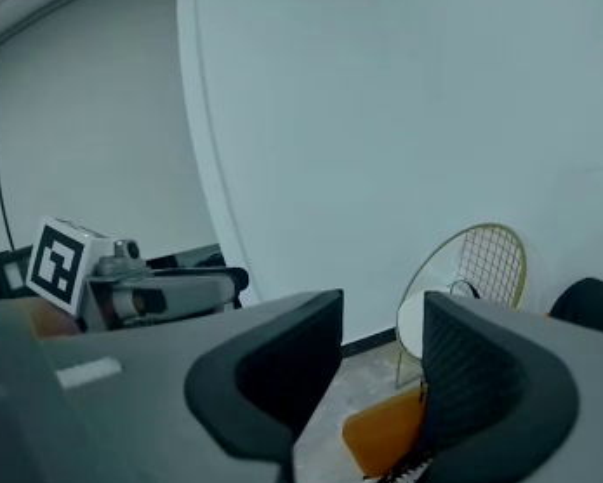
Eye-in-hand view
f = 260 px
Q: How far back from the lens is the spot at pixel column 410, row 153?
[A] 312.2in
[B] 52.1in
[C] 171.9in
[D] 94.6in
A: B
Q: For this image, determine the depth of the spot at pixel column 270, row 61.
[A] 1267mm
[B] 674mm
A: A
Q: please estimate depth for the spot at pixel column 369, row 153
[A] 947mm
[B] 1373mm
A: B
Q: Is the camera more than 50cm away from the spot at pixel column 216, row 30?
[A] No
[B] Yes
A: B
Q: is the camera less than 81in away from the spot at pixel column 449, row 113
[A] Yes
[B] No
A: A
